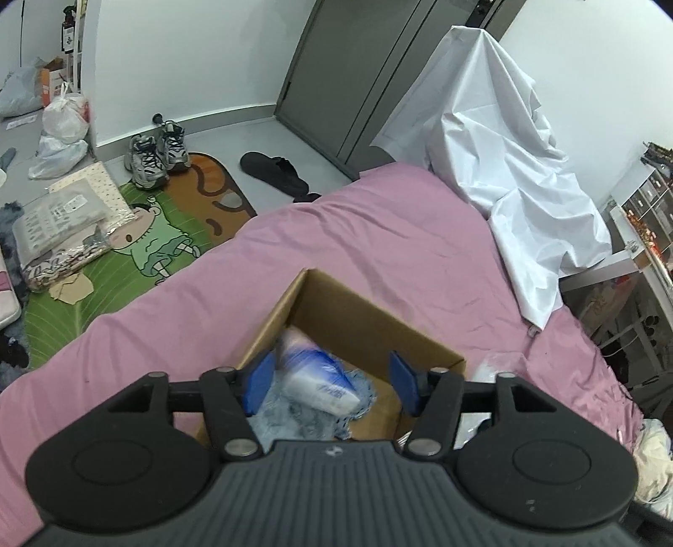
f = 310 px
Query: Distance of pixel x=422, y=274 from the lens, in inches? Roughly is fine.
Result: 16
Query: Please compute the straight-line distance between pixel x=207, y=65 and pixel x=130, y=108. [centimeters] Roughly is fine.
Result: 34
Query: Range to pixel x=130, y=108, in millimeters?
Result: 816
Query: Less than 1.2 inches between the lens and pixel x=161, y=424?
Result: Nope
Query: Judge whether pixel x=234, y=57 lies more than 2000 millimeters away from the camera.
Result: Nope
